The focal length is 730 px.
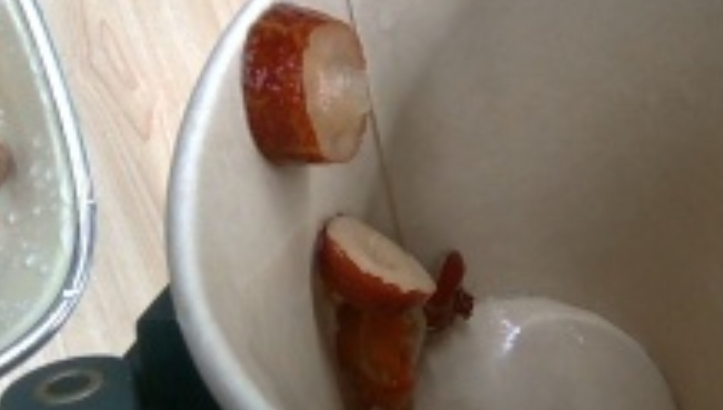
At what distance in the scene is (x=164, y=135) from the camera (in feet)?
1.181

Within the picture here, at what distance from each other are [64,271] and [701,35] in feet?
0.488

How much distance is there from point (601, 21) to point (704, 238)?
0.040m

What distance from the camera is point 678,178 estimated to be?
113mm

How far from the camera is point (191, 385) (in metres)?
0.077

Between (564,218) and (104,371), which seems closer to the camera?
(104,371)

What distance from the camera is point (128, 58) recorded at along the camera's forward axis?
1.186 ft

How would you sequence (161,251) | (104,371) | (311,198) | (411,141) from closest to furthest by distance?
(104,371) → (311,198) → (411,141) → (161,251)

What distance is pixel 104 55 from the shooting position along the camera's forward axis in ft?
1.163

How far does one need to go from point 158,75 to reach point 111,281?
0.107 meters

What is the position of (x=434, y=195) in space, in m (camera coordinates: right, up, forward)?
(0.014, 0.002, 0.138)

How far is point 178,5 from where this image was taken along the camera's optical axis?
15.36 inches

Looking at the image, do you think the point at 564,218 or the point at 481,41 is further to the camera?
the point at 564,218

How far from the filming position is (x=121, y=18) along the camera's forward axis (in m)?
0.367

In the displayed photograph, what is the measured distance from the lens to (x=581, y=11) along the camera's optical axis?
0.103 meters

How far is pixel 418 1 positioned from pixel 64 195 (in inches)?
4.77

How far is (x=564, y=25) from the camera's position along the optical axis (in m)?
0.106

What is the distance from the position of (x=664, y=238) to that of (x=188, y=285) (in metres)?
0.089

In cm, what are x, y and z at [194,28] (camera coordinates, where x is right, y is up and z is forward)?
(-8.5, 9.3, 39.3)

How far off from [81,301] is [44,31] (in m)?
0.145

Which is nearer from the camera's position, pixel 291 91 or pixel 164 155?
pixel 291 91

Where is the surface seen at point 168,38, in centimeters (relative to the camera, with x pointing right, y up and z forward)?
(-9.5, 8.4, 38.0)

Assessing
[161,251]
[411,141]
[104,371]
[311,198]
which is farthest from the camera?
[161,251]
